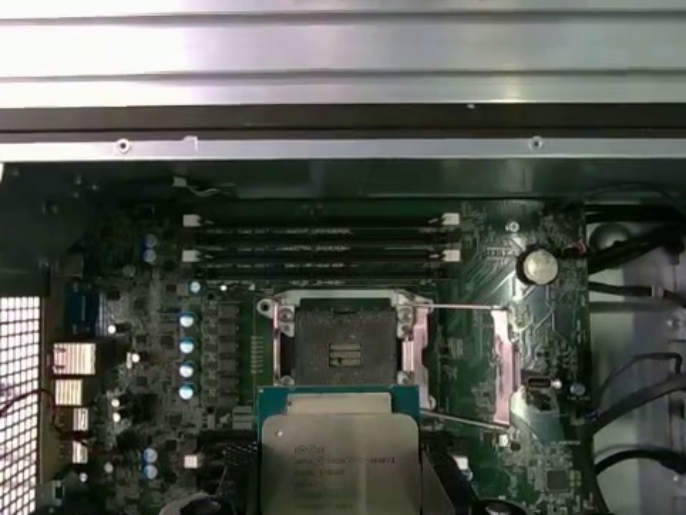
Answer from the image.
Which sits in front relative to the camera, the cpu at pixel (340, 488) or point (268, 205)?
a) point (268, 205) b) the cpu at pixel (340, 488)
b)
From this vantage point, how far off is point (154, 467)?
a) 17.7 cm b) 56.6 cm c) 31.6 cm
c)
I need to know if point (41, 226) is closer than 47 cm to the camera.
a) No b) Yes
b)
Work out how far point (592, 13) is from the camera's viewpoint.
a) 36.6 cm b) 74.5 cm
a)
How far off is point (484, 441) from whoever took this picture?
a) 33.3 cm b) 49.2 cm
a)
